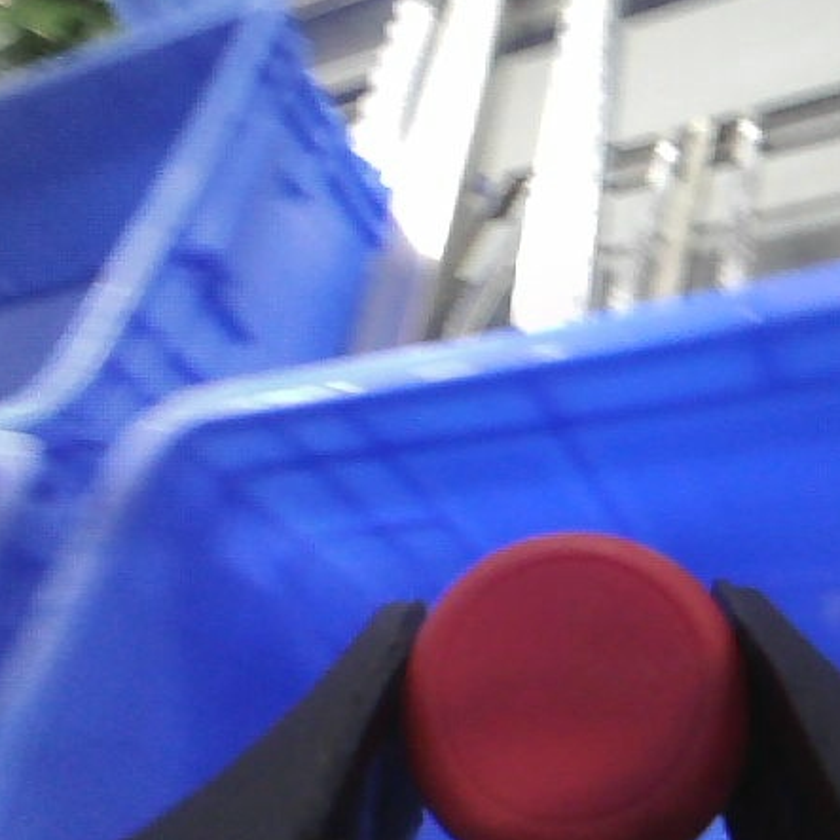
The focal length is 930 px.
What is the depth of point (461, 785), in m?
0.09
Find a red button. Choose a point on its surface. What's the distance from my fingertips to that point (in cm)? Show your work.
Where the fingertips would meet: pixel (575, 666), depth ≈ 11.7 cm
Red button: pixel (577, 693), depth ≈ 9.7 cm
Forward = object depth - fingertip depth = 9.7 - 11.7 = -2.0 cm
Right of the fingertips ≈ 0.0 cm
Down from the fingertips ≈ -0.3 cm
Distance = √(forward² + right² + down²) = √((-2.0)² + 0.0² + (-0.3)²) = 2.0 cm
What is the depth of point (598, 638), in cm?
10.1
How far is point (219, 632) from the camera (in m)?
0.33
